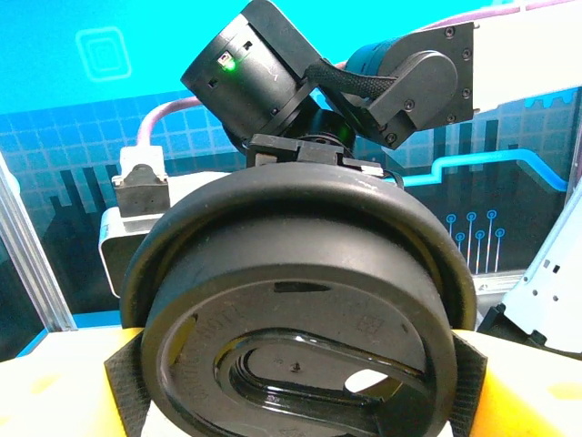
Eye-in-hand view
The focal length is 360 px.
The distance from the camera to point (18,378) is 7 centimetres.
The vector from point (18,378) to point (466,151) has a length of 66 centimetres.
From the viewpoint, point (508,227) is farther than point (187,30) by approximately 11 centimetres.
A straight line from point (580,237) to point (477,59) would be 20 centimetres long.
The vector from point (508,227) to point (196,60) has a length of 66 centimetres.
